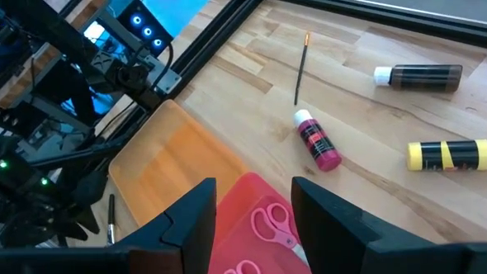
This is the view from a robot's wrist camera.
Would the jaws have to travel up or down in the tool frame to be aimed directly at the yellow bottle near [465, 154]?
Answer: down
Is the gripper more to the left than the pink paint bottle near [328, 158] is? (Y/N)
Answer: Y
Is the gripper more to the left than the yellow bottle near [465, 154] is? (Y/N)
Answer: Y
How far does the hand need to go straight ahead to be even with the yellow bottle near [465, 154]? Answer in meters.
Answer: around 0.174 meters
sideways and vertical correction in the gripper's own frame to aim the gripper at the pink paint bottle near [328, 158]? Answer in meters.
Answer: right: 0.115 meters, then down: 0.087 meters
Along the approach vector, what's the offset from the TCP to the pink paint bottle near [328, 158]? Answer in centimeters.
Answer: around 23.7 centimeters
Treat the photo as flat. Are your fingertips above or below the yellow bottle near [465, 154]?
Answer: below
